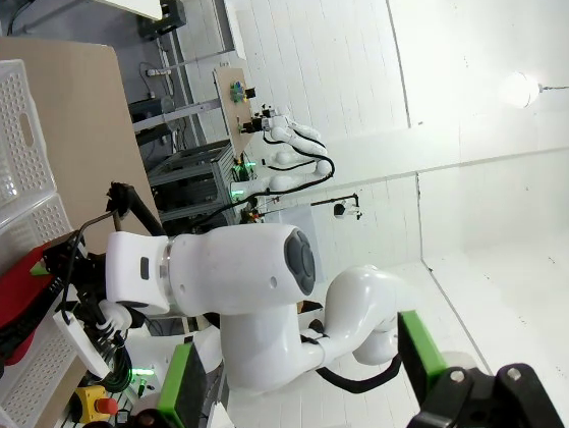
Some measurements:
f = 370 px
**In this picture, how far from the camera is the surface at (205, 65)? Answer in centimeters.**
Approximately 391.3 centimeters.

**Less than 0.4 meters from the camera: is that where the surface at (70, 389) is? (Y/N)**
N.

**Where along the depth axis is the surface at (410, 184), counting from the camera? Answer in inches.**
Roughly 166.2 inches from the viewpoint.

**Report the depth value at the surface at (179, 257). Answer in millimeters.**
Estimated at 343 millimeters.

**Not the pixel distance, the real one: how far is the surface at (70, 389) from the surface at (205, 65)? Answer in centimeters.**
Close to 398.2 centimeters.

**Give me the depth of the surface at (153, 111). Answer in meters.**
The depth is 2.481 meters.

